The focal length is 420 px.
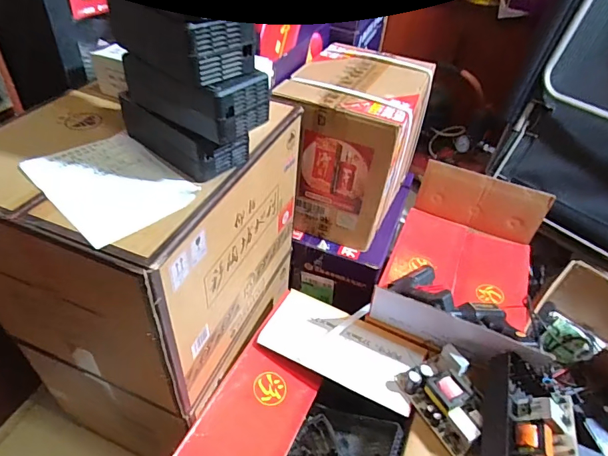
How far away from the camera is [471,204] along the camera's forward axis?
95.8 cm

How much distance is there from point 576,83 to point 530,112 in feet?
0.367

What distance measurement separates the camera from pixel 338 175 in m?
0.756

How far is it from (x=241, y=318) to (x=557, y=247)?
1000mm

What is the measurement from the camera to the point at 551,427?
0.569 metres

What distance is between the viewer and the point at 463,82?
1304 millimetres

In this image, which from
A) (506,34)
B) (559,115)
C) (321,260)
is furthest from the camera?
(506,34)

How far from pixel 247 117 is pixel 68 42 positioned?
1.154 feet

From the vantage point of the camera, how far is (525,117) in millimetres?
1079

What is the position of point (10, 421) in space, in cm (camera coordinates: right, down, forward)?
(-60.3, 39.9, 85.9)

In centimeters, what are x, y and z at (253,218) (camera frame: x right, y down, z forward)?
(-7.4, -1.4, 61.2)

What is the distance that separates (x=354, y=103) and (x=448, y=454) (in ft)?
1.823

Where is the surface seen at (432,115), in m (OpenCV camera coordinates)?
(0.436, -0.382, 1.422)

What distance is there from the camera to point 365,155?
0.710 m

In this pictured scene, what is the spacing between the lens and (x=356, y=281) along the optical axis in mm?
862

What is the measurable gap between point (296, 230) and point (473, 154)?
74.2 centimetres

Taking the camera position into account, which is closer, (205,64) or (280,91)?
(205,64)

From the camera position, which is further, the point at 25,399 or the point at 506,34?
the point at 506,34

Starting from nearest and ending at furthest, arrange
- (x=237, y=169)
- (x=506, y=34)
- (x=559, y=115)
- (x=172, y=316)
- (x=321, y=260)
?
(x=172, y=316)
(x=237, y=169)
(x=321, y=260)
(x=559, y=115)
(x=506, y=34)

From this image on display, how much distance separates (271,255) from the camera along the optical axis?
75.0 centimetres

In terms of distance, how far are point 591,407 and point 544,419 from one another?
0.523 ft

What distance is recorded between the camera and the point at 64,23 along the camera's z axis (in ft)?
1.941

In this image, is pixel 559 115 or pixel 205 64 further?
pixel 559 115
